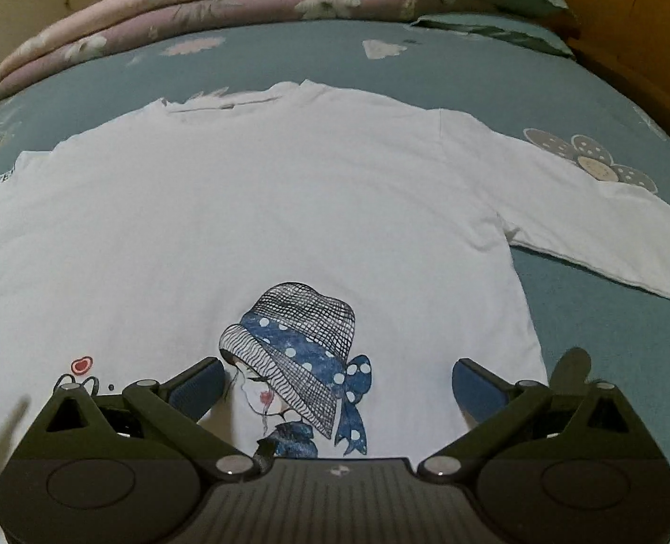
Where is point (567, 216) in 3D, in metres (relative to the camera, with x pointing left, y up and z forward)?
(-0.164, 0.041, 0.208)

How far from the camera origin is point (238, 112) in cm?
31.5

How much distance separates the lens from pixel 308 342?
6.05 inches

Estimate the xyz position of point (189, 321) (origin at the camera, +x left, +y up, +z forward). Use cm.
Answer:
(7.1, -2.4, 16.2)

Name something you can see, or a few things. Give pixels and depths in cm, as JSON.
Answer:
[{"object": "blue flowered bed sheet", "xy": [635, 358], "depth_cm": 13.7}, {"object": "hat", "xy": [300, 368], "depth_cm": 14.6}]

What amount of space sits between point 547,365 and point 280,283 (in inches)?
5.43

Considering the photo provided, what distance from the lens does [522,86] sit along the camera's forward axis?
1.340ft

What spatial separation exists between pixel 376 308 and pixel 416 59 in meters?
0.45

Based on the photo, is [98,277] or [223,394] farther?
[98,277]

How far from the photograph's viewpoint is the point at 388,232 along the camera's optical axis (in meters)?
0.20

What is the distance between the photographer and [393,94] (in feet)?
1.12

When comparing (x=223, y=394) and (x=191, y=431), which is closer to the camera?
(x=191, y=431)

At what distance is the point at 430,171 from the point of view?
9.28 inches

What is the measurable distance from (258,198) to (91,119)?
0.36 m

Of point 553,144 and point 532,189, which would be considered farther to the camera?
point 553,144

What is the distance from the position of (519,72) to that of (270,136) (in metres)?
0.46

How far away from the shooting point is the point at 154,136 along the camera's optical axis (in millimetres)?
297

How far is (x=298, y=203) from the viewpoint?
0.707ft
